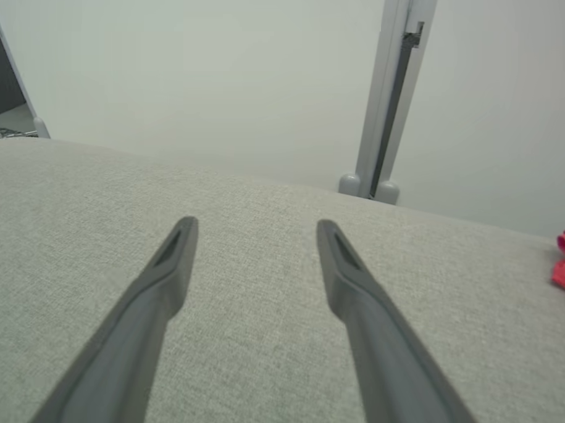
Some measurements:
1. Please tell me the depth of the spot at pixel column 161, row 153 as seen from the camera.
755 millimetres
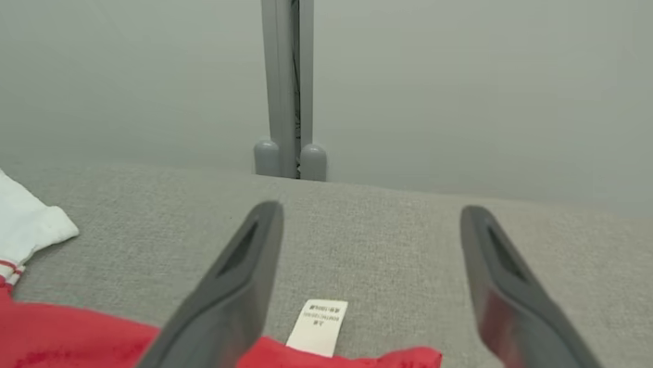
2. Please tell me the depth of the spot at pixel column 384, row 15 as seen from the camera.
552 millimetres
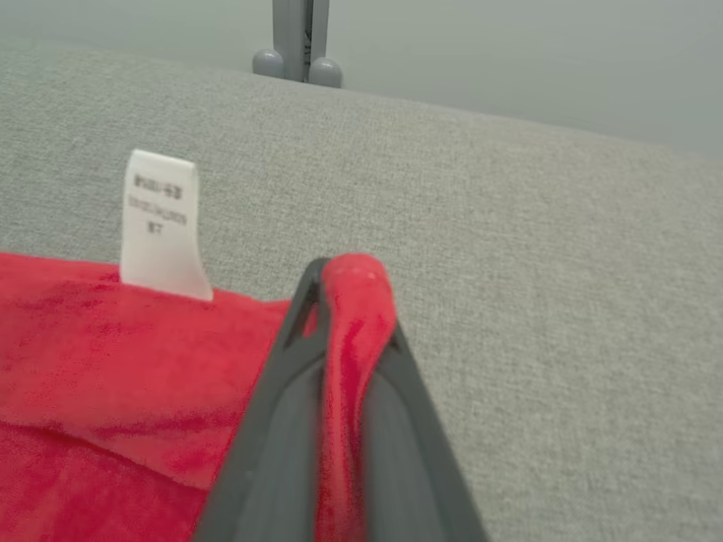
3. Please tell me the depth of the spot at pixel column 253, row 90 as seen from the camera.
288 millimetres
